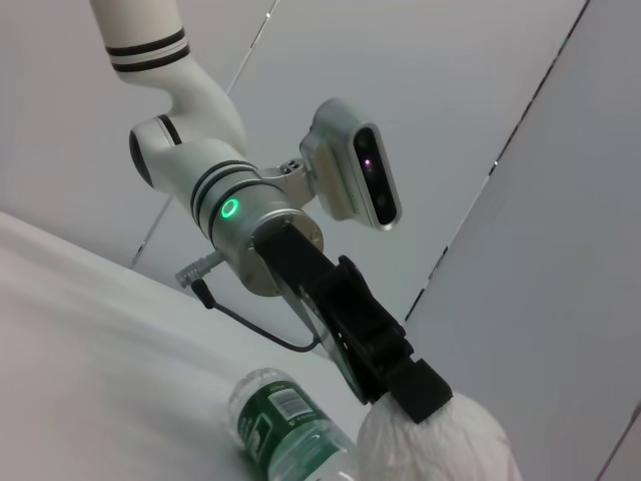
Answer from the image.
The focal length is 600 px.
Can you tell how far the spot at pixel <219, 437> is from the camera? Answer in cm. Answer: 46.6
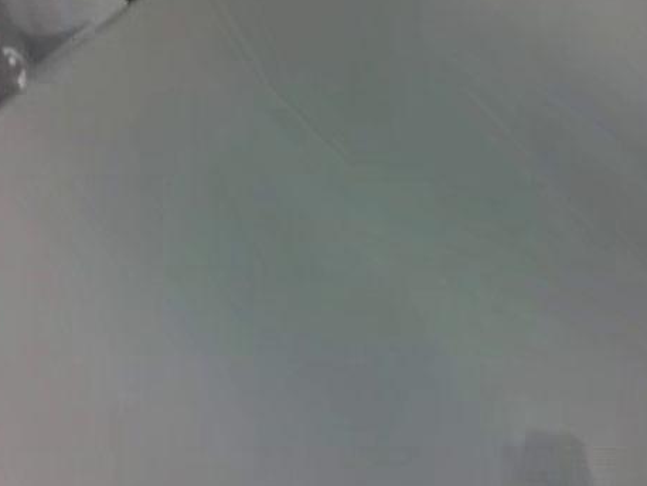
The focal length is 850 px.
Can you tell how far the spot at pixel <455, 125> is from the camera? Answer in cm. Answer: 21.6
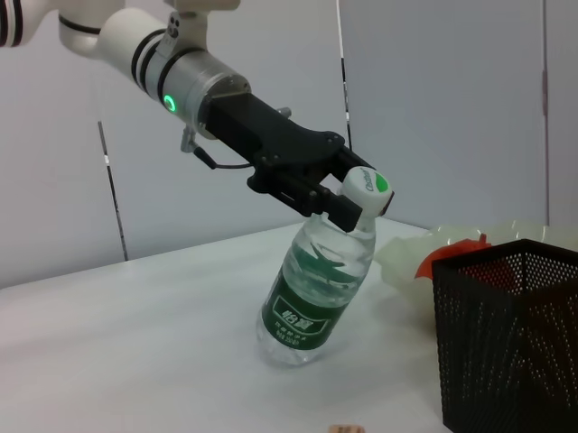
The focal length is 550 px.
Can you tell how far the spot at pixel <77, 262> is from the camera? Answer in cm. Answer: 83.5
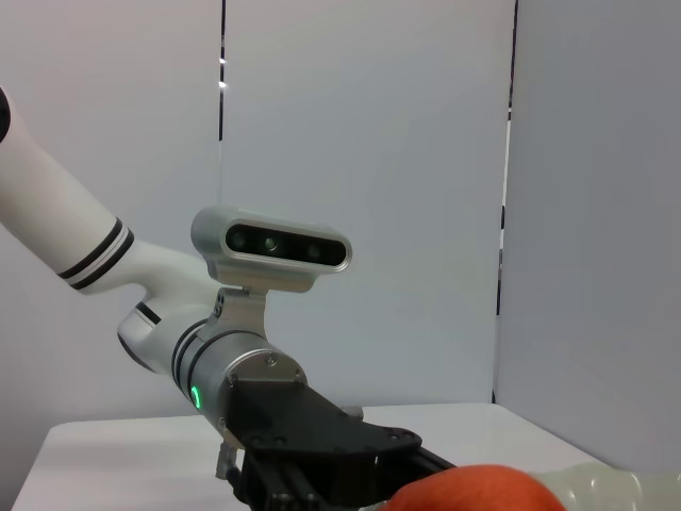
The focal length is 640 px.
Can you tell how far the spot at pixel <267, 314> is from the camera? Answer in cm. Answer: 86.7
